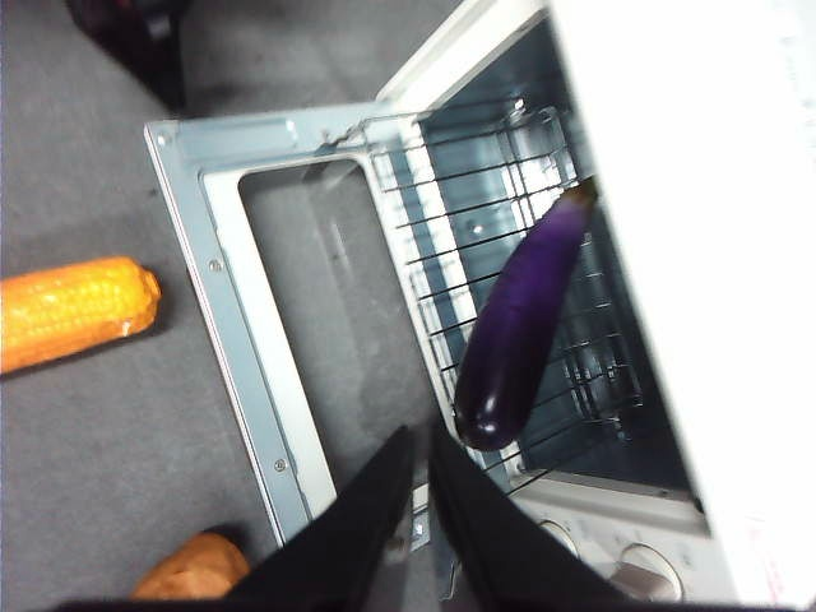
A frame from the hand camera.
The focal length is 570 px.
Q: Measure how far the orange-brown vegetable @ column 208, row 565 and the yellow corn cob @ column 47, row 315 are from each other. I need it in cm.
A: 15.3 cm
